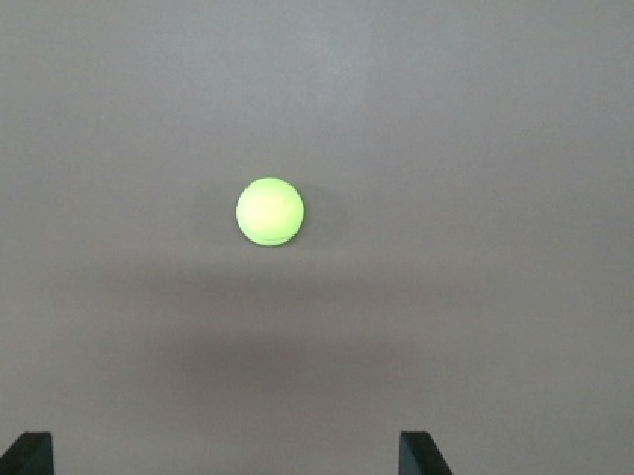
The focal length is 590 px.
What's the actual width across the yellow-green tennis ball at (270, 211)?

0.064 m

